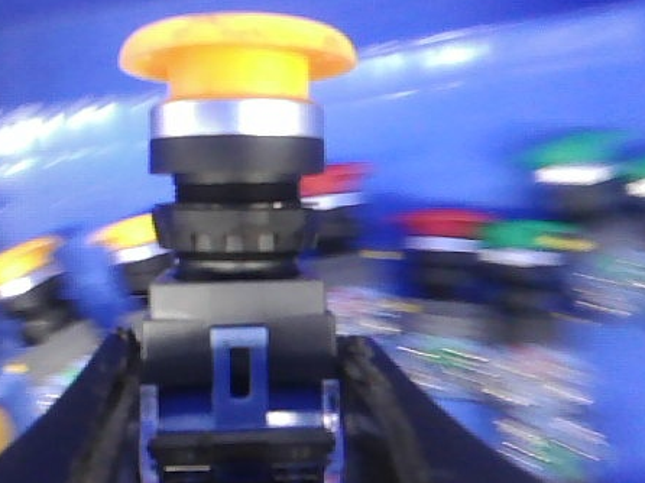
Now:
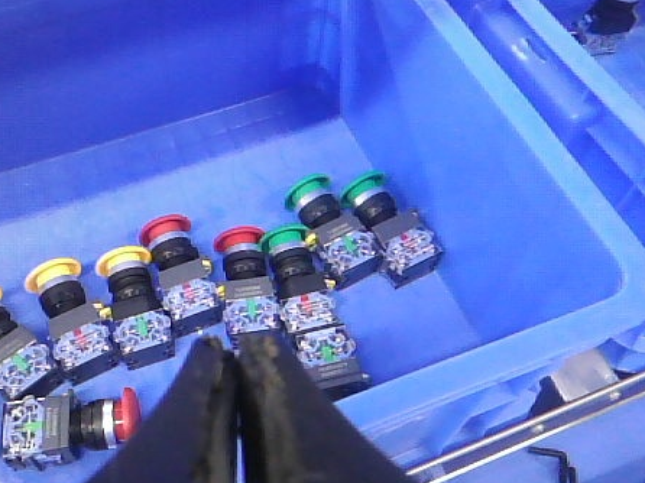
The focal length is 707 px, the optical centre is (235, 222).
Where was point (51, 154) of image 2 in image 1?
[146, 1]
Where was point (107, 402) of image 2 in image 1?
hidden
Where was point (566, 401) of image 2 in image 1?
out of view
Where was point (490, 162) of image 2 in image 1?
out of view
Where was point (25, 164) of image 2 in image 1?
[103, 12]
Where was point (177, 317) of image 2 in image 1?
hidden
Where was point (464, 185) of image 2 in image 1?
out of view
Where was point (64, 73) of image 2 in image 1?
out of view
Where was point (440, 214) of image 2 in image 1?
out of view
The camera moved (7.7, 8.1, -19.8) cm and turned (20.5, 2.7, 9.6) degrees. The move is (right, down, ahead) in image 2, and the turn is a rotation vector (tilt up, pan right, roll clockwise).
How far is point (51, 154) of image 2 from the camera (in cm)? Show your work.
In image 1: (146, 1)
Lens distortion: small
Without the rotation = (146, 1) rotated by (-20.5, -2.7, -9.6) degrees = (102, 279)
Shift in y = 279 − 154 = 125 px
Pixels from centre = 279 − 222 = 57 px
Depth = (focal length × move down − pixels from centre × move ahead) ÷ shift = (707 × 8.1 − 57 × (-19.8)) ÷ 125 = (5726.7 − (-1128.6)) ÷ 125 = 6855.3 ÷ 125 = 54.8 cm
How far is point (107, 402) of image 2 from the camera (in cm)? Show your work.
In image 1: hidden, so can't triangulate
Depth ≈ 42.0 cm
